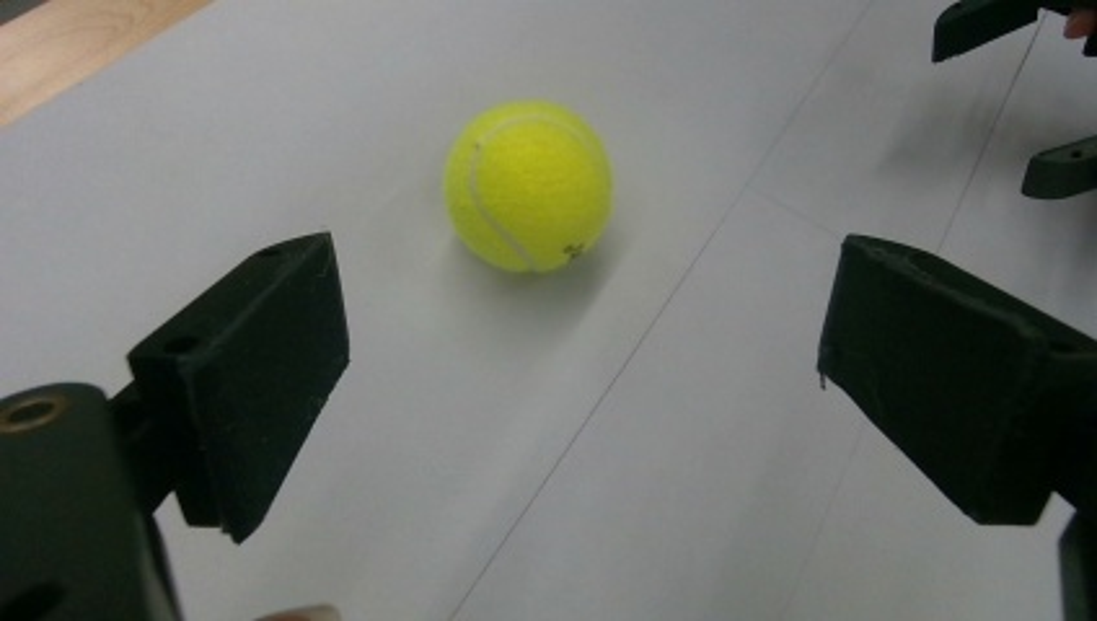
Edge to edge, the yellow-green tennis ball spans 0.060 m.
